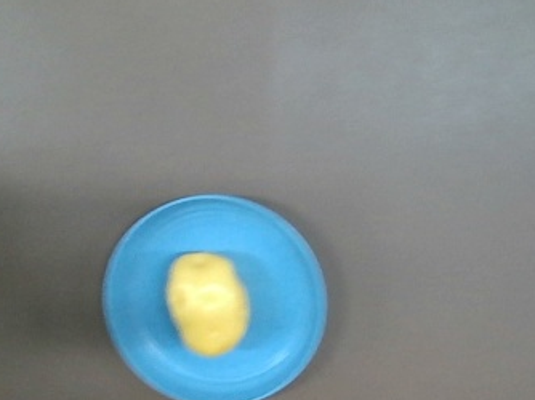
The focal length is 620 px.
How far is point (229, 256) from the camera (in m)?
0.563
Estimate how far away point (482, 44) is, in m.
0.510
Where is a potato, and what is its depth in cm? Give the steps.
Position in the image: (207, 304)
Edges: (187, 255), (228, 350)
Size in pixels = sqrt((228 - 187)**2 + (350 - 255)**2) = 103 px
True size ~ 9.0 cm
Depth = focal length * true size / size in pixels = 620 * 9.0 / 103 = 54.2 cm
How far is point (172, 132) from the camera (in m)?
0.545
